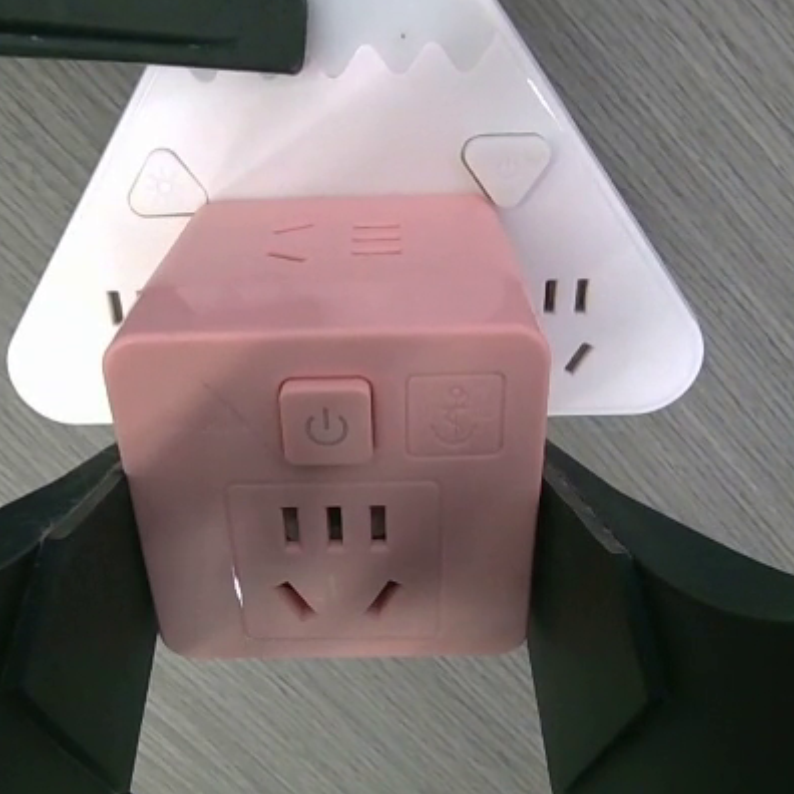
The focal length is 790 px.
When you look at this photo, can you tell me which of the two, the white triangular plastic socket plate at pixel (420, 67) or the pink square adapter, is positioned farther away from the camera that took it? -> The white triangular plastic socket plate.
Judging by the image, how wide do you think the pink square adapter is, in meters? -> About 0.057 m.
